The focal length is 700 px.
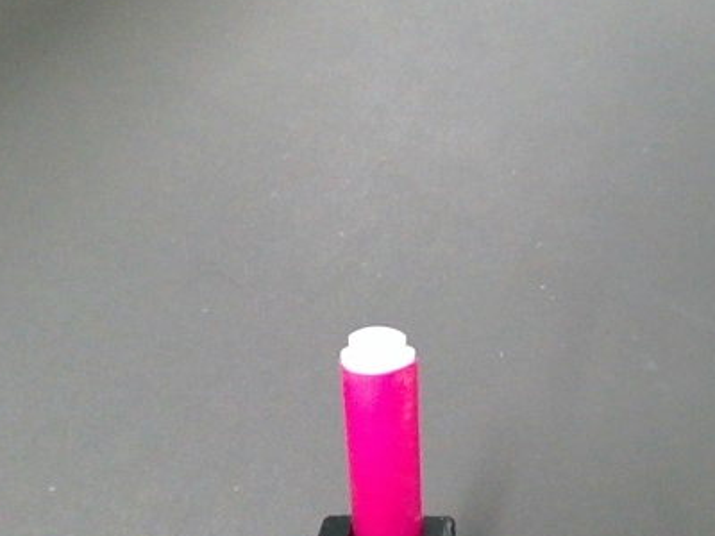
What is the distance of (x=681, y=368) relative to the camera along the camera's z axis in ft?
1.164

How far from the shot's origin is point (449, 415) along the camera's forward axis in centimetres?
33.0

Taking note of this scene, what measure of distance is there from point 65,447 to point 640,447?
0.269 meters

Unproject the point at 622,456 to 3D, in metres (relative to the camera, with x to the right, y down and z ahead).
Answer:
(0.131, 0.093, 0.325)

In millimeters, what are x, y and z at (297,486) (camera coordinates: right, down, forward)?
(-26, 98, 307)

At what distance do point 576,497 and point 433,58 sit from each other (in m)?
0.295

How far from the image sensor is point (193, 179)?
1.291 ft

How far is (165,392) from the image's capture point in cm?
32.6

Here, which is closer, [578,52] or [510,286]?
[510,286]

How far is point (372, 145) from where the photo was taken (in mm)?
419

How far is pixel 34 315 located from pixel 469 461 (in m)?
0.216

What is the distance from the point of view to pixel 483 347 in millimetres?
352

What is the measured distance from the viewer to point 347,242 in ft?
1.249

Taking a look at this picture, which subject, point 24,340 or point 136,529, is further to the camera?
point 24,340

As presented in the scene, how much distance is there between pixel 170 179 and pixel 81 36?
0.121m

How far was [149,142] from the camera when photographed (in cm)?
40.5

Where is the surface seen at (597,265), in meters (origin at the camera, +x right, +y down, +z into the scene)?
(0.138, -0.002, 0.387)

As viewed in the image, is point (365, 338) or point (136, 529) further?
point (136, 529)

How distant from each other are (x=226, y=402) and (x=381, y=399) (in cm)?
21.8

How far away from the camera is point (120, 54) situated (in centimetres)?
43.9

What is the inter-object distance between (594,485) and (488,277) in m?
0.123

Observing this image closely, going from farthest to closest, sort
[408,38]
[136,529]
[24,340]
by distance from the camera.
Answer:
[408,38], [24,340], [136,529]

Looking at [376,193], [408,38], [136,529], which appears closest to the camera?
[136,529]
